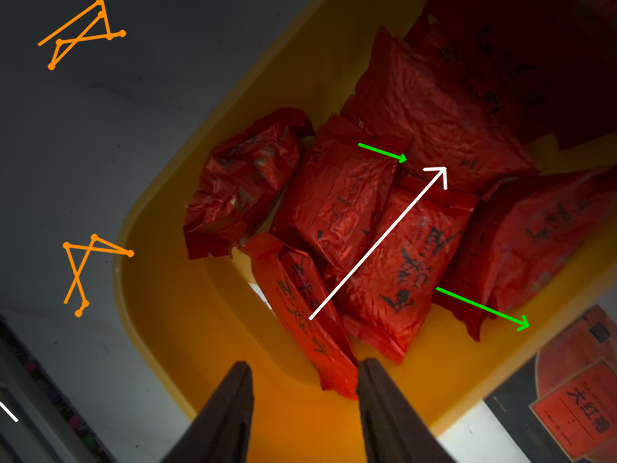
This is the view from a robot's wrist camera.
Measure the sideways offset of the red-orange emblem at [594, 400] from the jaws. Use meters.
0.173 m right

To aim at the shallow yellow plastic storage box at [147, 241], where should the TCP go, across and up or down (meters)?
0.082 m left; 0.021 m up

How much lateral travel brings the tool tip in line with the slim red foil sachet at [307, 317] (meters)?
0.001 m right

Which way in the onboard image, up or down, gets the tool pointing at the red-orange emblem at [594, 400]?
Down

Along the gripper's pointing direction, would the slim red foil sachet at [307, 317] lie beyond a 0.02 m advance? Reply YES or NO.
YES

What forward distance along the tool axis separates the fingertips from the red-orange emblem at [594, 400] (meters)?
Approx. 0.034 m

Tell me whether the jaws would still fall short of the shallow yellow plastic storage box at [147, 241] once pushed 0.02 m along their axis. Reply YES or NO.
YES

